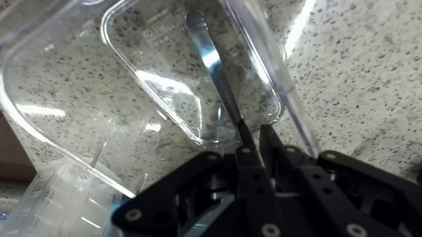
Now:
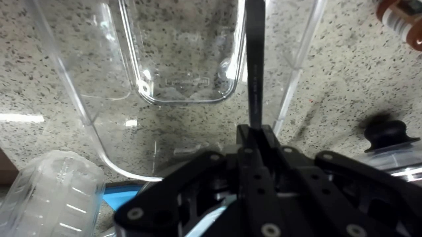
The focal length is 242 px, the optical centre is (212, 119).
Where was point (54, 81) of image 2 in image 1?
[89, 85]
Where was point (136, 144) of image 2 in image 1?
[160, 158]
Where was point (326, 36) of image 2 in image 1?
[398, 69]
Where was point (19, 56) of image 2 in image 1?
[61, 57]
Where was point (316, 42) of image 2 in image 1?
[385, 74]
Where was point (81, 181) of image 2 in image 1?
[99, 191]
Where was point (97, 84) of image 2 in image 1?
[133, 93]
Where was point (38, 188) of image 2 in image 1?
[56, 192]
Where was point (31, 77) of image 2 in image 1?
[67, 79]
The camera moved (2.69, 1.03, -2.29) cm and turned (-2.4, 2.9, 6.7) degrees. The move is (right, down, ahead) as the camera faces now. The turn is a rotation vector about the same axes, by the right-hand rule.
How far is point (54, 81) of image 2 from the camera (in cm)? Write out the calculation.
In image 1: (89, 85)
Lens distortion: small
Without the rotation = (89, 85) rotated by (2.4, -2.9, -6.7) degrees = (69, 89)
Shift in x = 69 − 54 = 15 px
Pixels from centre = 69 − 212 = -143 px
Depth = (focal length × move right − pixels from centre × move ahead) ÷ shift = (242 × 2.69 − (-143) × (-2.29)) ÷ 15 = (650.98 − 327.47) ÷ 15 = 323.51 ÷ 15 = 21.6 cm
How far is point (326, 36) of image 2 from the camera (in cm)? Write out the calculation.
In image 1: (398, 69)
Lens distortion: small
Without the rotation = (398, 69) rotated by (2.4, -2.9, -6.7) degrees = (374, 40)
Shift in x = 374 − 326 = 48 px
Pixels from centre = 374 − 212 = 162 px
Depth = (focal length × move right − pixels from centre × move ahead) ÷ shift = (242 × 2.69 − 162 × (-2.29)) ÷ 48 = (650.98 − (-370.98)) ÷ 48 = 1021.96 ÷ 48 = 21.3 cm
